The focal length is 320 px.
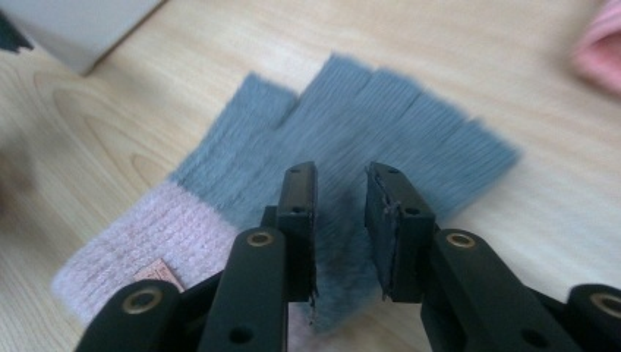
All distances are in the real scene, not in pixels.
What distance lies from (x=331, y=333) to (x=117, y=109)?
0.569ft

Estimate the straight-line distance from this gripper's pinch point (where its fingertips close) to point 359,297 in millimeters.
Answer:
35

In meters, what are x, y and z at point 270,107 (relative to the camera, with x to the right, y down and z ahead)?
(-0.017, -0.028, 0.134)

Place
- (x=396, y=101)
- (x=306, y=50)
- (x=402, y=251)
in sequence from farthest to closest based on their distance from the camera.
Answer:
(x=306, y=50)
(x=396, y=101)
(x=402, y=251)

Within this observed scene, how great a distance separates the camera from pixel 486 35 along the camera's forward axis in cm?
16.6

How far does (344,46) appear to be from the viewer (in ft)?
0.589

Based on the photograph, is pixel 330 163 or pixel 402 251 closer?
pixel 402 251

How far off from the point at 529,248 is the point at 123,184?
190 millimetres

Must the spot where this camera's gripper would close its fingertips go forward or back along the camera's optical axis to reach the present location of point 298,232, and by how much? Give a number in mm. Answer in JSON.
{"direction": "back", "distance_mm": 40}

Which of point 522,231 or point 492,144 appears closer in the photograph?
point 492,144

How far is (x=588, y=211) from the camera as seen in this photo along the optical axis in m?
0.124

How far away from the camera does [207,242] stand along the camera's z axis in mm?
103

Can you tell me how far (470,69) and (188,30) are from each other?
173 mm

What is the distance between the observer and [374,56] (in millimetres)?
173

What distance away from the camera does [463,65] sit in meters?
0.161

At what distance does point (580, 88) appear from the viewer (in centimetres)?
14.5

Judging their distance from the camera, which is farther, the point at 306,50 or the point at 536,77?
the point at 306,50

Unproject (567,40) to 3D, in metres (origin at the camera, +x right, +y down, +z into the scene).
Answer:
(0.128, -0.067, 0.157)

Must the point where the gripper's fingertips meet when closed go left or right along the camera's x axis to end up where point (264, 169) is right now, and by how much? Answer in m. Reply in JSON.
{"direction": "left", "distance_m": 0.025}

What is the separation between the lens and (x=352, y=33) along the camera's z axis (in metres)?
0.183

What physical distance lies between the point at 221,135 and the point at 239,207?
37 millimetres

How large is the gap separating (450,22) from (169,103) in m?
0.165

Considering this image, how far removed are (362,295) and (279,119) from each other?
7.3cm

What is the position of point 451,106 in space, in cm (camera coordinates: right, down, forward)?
(5.2, -2.5, 11.5)

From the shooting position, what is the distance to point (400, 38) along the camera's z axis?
0.175 m

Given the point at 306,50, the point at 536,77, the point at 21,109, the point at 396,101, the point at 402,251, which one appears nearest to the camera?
the point at 402,251

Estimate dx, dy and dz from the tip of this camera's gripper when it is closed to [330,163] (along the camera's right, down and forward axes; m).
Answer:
(-0.002, -0.011, 0.001)
